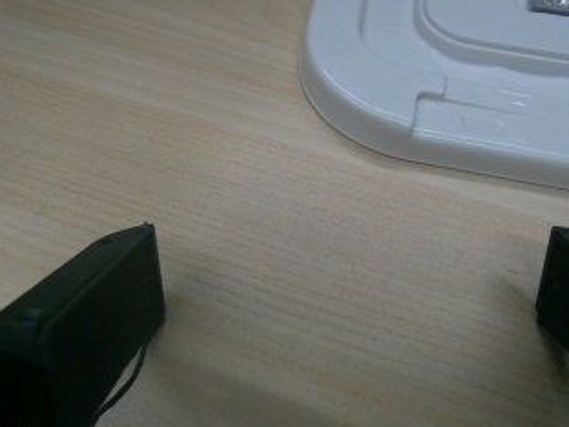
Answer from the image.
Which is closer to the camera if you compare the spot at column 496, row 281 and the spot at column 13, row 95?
the spot at column 496, row 281
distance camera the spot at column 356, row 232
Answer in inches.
4.2 inches
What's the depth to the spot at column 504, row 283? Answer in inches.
3.8 inches
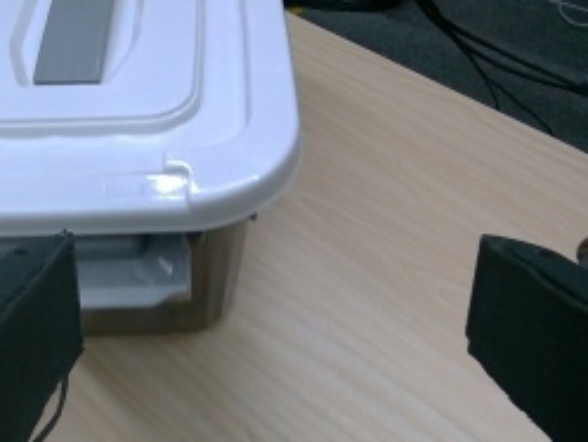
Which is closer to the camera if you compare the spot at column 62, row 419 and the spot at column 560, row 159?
the spot at column 62, row 419
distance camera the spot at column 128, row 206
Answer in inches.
6.5 inches
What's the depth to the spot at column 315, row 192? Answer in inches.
13.3 inches
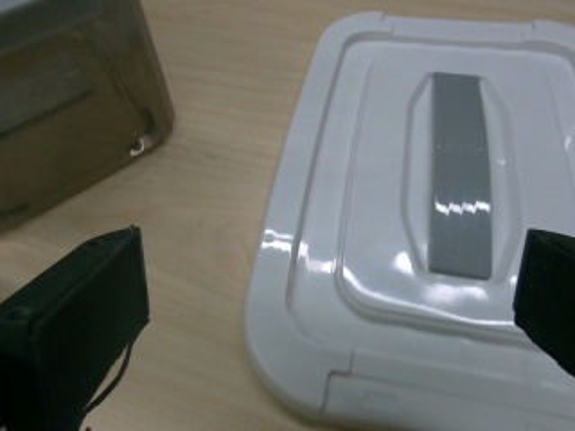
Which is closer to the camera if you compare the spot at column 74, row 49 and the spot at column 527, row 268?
the spot at column 527, row 268
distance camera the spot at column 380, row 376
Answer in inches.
5.5 inches
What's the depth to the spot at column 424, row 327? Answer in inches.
5.9 inches
